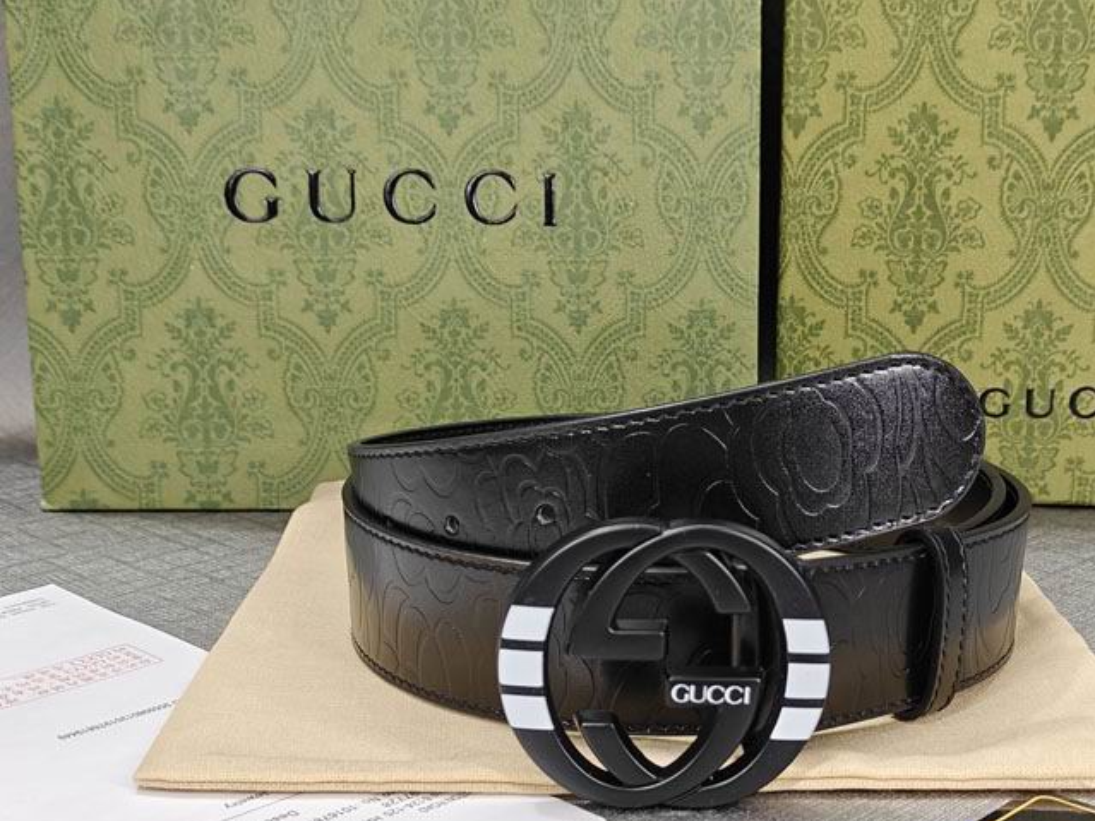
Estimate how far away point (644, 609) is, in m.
0.39
